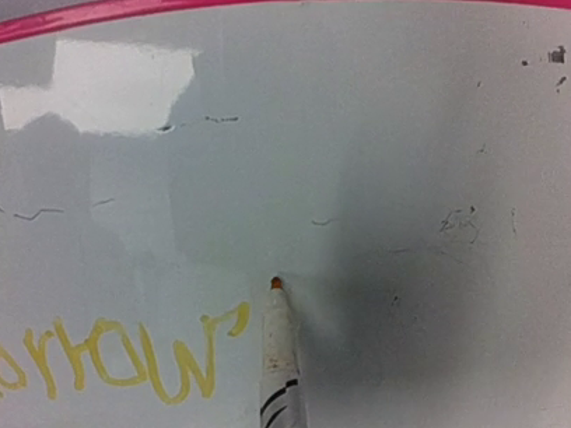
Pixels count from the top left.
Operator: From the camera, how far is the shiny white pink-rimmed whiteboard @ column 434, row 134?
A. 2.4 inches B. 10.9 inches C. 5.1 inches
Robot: C.
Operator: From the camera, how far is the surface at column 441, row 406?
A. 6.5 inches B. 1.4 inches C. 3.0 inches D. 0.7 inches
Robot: A.
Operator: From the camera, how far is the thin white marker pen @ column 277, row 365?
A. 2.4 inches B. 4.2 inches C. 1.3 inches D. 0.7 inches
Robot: B.
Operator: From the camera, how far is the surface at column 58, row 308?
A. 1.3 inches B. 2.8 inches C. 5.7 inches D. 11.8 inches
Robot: C.
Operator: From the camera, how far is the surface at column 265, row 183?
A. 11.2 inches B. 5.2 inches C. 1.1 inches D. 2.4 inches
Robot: B.
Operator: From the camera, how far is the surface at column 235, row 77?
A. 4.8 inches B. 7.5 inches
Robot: A.
